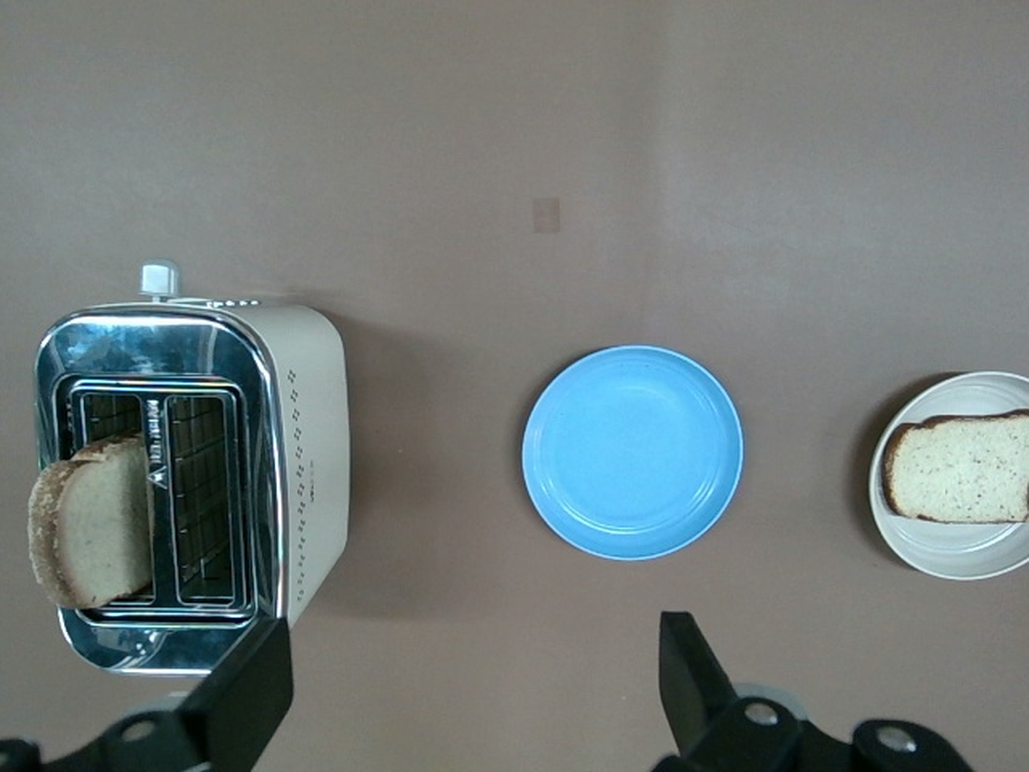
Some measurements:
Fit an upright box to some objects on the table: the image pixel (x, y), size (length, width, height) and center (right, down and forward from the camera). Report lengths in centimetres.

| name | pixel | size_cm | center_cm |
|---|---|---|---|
| blue plate | [632, 452] | [19.3, 19.2, 1.9] | [10.6, 6.2, 57.0] |

